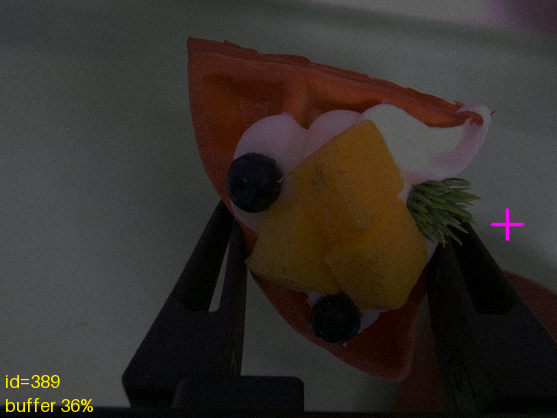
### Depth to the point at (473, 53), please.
179 mm.

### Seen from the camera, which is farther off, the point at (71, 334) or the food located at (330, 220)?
The point at (71, 334).

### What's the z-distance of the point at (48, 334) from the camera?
211 mm.

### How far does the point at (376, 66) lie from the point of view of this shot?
185 mm.

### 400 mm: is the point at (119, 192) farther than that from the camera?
No.

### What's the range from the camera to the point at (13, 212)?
211 mm.

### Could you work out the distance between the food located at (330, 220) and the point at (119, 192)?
151 mm.

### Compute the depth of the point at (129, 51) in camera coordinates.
200 mm.

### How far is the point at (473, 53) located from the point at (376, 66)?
47 mm.

